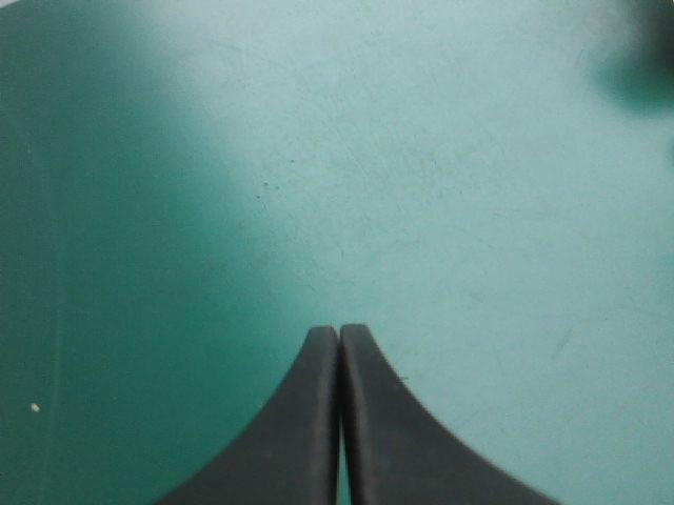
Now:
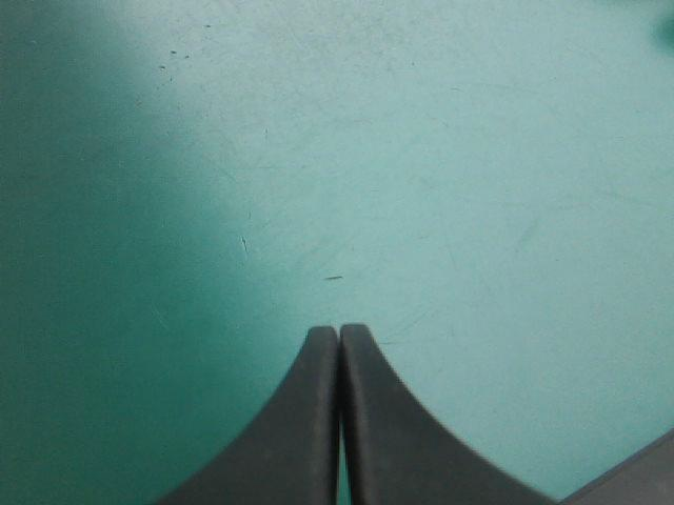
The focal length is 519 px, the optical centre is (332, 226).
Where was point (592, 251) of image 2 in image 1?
[618, 360]
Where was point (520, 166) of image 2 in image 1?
[554, 283]
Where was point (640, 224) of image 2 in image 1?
[659, 336]
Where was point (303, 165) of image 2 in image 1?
[373, 280]
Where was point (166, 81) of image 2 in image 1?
[261, 209]
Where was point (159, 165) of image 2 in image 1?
[258, 280]
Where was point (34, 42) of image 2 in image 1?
[157, 177]
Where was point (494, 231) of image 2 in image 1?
[534, 341]
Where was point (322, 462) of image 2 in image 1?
on the gripper
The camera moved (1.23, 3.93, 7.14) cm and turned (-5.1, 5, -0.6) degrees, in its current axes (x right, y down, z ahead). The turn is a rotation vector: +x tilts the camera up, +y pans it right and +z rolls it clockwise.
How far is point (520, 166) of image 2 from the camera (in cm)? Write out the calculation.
In image 1: (554, 283)
Lens distortion: small
With the camera's turn undone = (554, 283) rotated by (5.1, -5, 0.6) degrees = (501, 237)
Parallax in y = 237 − 166 = 71 px
Pixels from centre = 237 − 226 = 11 px
Depth = (focal length × move down − pixels from centre × move ahead) / parallax = (519 × 3.93 − 11 × 7.14) / 71 = (2039.67 − 78.54) / 71 = 1961.13 / 71 = 27.6 cm
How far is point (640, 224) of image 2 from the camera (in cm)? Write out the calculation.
In image 1: (659, 336)
Lens distortion: small
With the camera's turn undone = (659, 336) rotated by (5.1, -5, 0.6) degrees = (594, 287)
Parallax in y = 287 − 224 = 63 px
Pixels from centre = 287 − 226 = 61 px
Depth = (focal length × move down − pixels from centre × move ahead) / parallax = (519 × 3.93 − 61 × 7.14) / 63 = (2039.67 − 435.54) / 63 = 1604.13 / 63 = 25.5 cm
